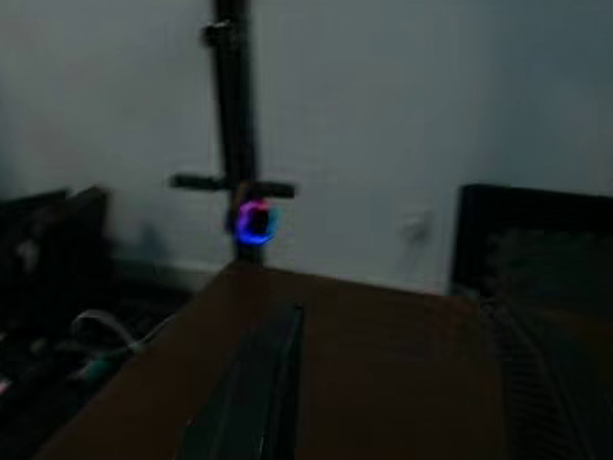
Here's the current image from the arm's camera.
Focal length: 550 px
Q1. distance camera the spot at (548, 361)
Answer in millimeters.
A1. 80 millimeters

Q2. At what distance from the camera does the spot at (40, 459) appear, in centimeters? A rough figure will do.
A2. 33 centimeters

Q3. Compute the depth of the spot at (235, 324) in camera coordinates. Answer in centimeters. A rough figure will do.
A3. 44 centimeters

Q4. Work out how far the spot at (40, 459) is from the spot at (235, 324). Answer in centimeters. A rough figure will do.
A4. 16 centimeters

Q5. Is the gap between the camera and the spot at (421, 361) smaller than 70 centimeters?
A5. yes

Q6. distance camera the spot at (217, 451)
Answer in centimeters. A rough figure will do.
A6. 7 centimeters

